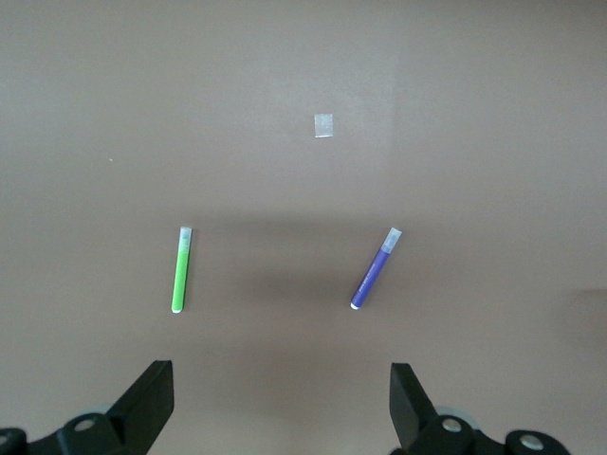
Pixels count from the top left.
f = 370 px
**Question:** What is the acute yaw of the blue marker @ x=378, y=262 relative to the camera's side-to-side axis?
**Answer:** About 64 degrees.

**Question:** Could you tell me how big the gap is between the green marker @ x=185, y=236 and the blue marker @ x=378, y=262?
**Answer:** About 10.0 inches.

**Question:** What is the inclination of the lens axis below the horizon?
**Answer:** About 77 degrees.

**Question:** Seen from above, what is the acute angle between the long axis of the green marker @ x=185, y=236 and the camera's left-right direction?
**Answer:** About 79 degrees.

